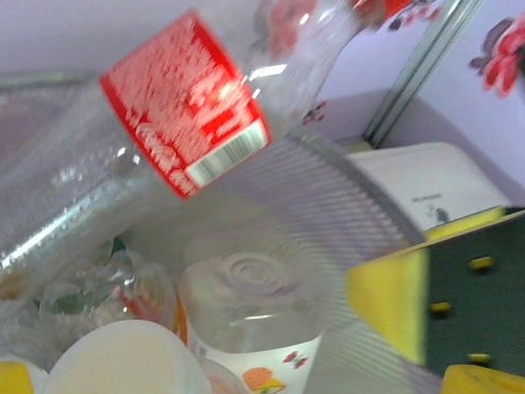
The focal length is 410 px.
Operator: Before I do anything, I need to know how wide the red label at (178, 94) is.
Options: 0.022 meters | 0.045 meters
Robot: 0.045 meters
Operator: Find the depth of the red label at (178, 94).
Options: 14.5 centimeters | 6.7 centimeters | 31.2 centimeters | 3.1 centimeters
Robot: 14.5 centimeters
